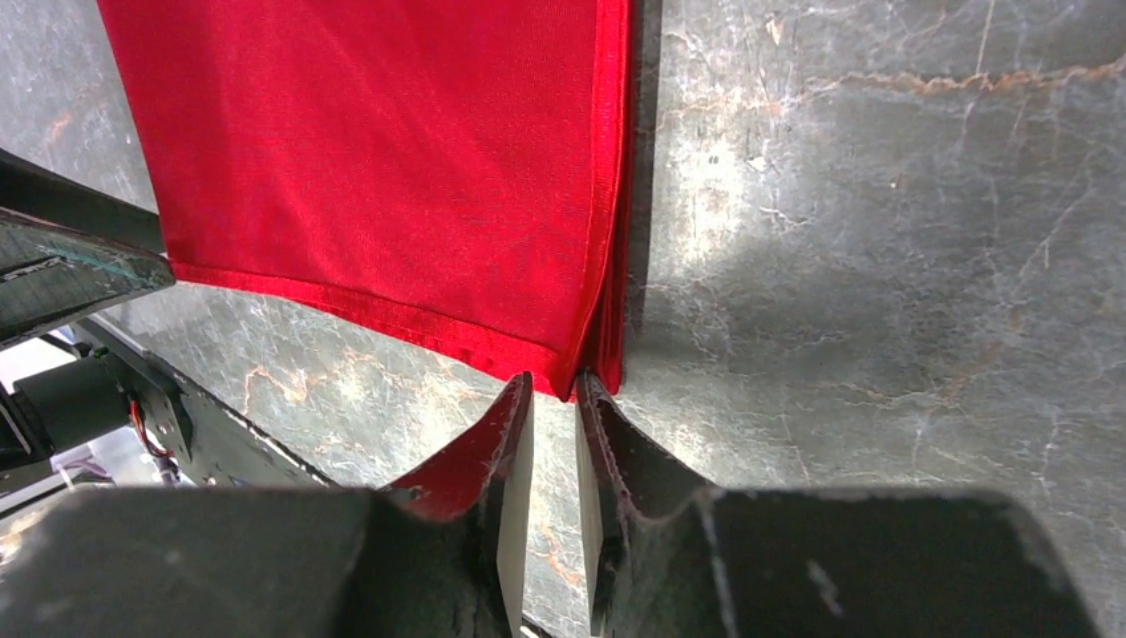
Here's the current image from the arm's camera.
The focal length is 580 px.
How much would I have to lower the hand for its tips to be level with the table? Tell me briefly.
The drop is 1.8 centimeters.
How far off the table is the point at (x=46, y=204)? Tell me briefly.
It's 5.5 centimeters up.
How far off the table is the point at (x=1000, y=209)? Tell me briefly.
It's 0.0 centimeters up.
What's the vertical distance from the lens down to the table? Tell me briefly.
It's 11.9 centimeters up.
